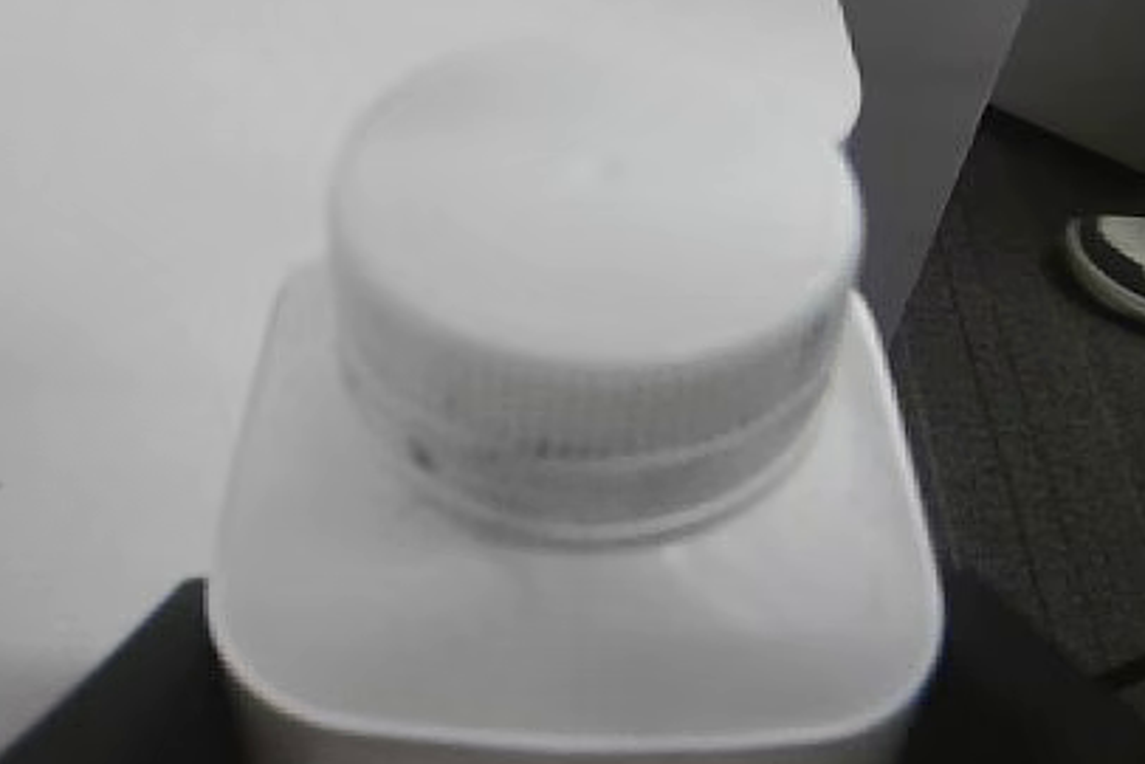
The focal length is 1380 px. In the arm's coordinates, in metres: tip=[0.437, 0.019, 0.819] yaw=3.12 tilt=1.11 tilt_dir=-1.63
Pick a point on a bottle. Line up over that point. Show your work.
Bottle: pixel (576, 686)
Spot straight below the gripper: (578, 685)
Offset right in the image ≈ -0.003 m
Offset up in the image ≈ -0.010 m
Image right, in the arm's axes = (cos(yaw), sin(yaw)) = (cos(3.12), sin(3.12)) = (-1.000, 0.022)
Image up, in the arm's axes = (-sin(yaw), cos(yaw)) = (-0.022, -1.000)
Move = offset right · image right + offset up · image up = -0.003 · (-1.000, 0.022) + (-0.010) · (-0.022, -1.000) = (0.003, 0.010) m
Goal = tip + move = (0.437, 0.019) + (0.003, 0.010) = (0.440, 0.029) m
Length of the move = √(0.003² + 0.010²) = 0.010 m
Lined up already (within 0.02 m)? 0.010 < 0.02, so yes
